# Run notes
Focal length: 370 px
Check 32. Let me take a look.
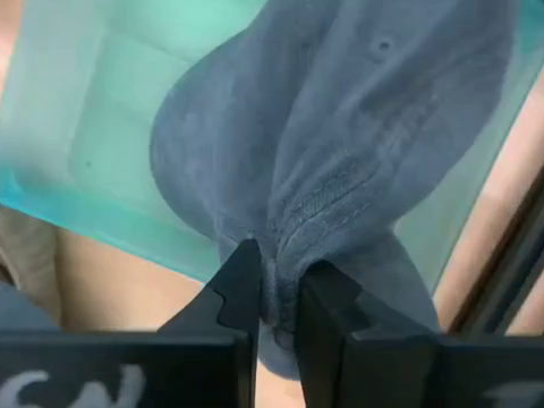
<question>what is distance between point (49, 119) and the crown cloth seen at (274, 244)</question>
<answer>23.9 cm</answer>
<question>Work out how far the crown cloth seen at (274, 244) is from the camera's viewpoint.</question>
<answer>8.9 cm</answer>
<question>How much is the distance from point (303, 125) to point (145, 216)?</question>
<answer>18.4 cm</answer>
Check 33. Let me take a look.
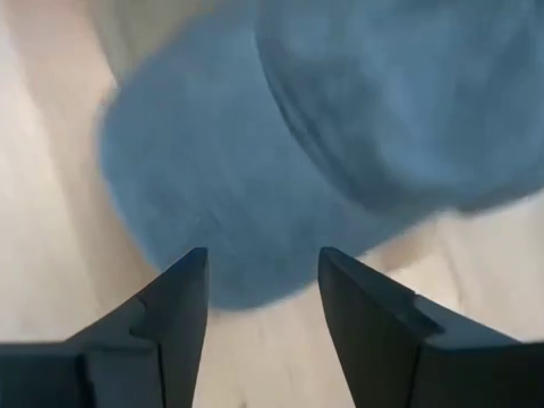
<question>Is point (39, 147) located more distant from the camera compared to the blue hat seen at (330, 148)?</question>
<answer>yes</answer>
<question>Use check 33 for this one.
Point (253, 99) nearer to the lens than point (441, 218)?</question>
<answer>yes</answer>
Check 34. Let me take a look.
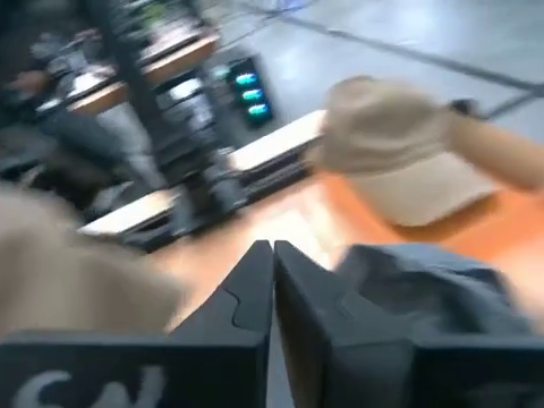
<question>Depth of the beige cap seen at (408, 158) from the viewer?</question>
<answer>44.7 cm</answer>
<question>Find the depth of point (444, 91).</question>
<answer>228.4 cm</answer>
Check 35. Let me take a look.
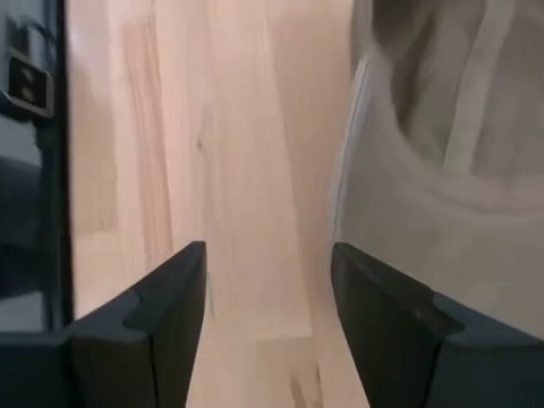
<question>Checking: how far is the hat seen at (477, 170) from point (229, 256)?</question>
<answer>16.4 cm</answer>
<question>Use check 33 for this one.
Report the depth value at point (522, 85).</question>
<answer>14.0 cm</answer>
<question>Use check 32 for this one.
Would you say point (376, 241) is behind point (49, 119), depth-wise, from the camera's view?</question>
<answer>no</answer>
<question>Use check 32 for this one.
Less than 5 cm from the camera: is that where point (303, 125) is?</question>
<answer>no</answer>
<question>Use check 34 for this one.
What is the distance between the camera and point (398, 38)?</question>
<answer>308.3 cm</answer>
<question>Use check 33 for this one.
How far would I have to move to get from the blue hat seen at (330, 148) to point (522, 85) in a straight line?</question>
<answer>7.2 cm</answer>
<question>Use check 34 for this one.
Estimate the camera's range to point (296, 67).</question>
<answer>342.0 cm</answer>
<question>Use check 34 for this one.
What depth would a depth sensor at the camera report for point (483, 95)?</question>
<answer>211.8 cm</answer>
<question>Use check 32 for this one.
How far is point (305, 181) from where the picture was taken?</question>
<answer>9.1 cm</answer>
